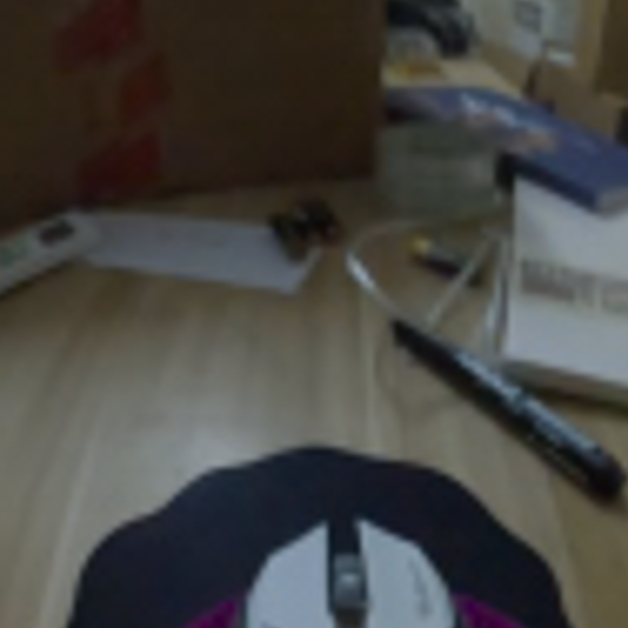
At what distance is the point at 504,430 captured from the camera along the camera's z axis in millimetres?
262

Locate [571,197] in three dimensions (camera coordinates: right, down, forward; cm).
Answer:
(19.9, -9.7, 42.3)

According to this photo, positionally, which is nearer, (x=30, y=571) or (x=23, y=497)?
(x=30, y=571)

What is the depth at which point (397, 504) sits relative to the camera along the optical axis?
0.745ft

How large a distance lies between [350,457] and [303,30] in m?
0.33

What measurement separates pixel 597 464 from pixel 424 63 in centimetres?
77.3

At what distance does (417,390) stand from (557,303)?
0.331 feet

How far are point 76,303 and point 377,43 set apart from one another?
0.976 feet

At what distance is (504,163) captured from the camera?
46.8 centimetres

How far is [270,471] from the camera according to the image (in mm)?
244

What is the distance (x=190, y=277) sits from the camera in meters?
0.38

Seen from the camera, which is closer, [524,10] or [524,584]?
[524,584]

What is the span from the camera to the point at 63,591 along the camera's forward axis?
0.658 ft

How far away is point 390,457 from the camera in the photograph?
253mm

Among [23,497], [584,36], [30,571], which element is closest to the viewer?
[30,571]

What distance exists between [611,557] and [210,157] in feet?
1.34

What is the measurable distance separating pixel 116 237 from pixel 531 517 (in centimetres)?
35.6

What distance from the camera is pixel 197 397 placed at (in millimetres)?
289

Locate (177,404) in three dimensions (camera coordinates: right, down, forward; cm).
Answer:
(-6.9, 4.4, 28.5)

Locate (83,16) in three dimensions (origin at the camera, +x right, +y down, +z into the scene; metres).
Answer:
(-0.175, -0.232, 0.379)

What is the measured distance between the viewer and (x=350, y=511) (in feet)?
0.74

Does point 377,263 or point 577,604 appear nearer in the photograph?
point 577,604

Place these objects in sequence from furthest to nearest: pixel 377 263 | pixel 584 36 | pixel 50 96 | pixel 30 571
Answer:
pixel 584 36
pixel 50 96
pixel 377 263
pixel 30 571
